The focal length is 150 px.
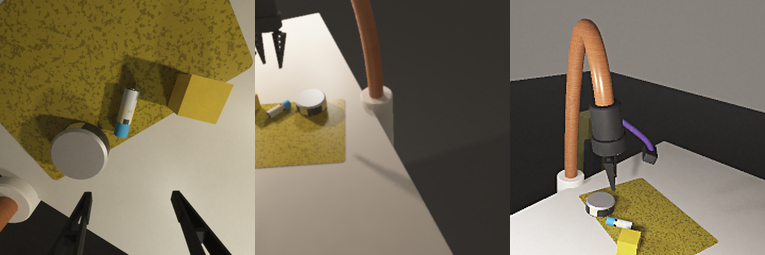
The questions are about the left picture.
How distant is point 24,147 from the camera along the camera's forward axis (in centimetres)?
24.5

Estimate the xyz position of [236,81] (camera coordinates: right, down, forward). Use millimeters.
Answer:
(150, -64, 207)

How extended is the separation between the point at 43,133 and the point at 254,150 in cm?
34.0

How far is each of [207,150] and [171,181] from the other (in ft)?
0.262

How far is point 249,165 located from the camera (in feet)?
0.834

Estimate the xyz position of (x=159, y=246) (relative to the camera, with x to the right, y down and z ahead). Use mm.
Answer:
(64, 246, 325)

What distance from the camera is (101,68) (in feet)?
0.657

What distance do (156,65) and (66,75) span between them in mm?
127

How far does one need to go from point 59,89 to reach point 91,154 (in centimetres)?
10.6

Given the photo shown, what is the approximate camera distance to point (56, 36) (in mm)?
186

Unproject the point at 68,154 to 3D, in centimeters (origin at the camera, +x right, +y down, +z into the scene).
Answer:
(-8.5, 3.8, 20.9)

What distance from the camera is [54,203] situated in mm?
289

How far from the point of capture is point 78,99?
0.707ft

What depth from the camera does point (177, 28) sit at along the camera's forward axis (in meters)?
0.183

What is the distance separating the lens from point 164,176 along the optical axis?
0.264m

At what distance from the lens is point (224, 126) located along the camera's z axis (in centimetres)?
23.1
